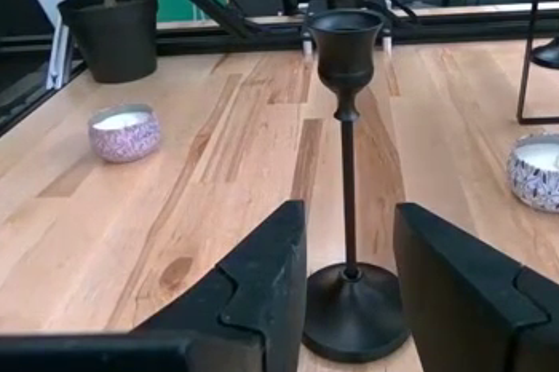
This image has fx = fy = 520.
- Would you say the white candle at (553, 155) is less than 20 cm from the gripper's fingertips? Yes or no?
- no
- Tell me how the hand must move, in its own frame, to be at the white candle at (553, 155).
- 16.4 cm right; 9.1 cm down; 24.8 cm forward
